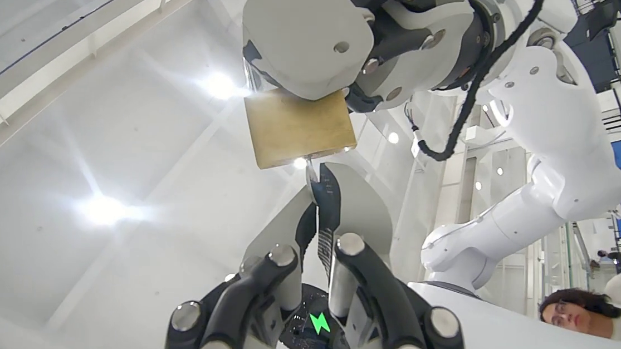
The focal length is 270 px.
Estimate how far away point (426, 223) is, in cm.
524.1
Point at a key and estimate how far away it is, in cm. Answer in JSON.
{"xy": [313, 178], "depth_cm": 13.9}
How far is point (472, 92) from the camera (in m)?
0.242
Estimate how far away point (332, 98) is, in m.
0.134
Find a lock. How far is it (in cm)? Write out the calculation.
Location: (299, 134)
Endpoints: (250, 134), (348, 112)
Size in the image = sqrt((348 - 250)^2 + (134 - 112)^2) = 100 px
Physical size ≈ 5.0 cm
Distance from the camera = focal length * physical size / size in the image = 270 * 5.0 / 100 = 13.5 cm
